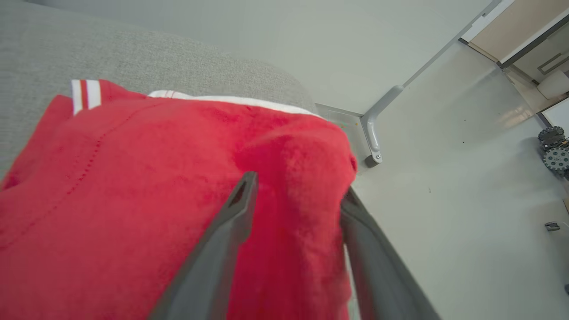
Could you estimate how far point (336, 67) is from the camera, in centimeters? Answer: 67.2 centimeters.
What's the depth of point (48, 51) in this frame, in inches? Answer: 6.9 inches.
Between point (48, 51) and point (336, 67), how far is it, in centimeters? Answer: 64.3 centimeters.
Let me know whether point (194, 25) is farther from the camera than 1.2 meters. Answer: No.
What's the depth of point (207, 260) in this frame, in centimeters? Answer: 6.6 centimeters.
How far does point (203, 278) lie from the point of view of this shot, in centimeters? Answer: 6.2 centimeters.
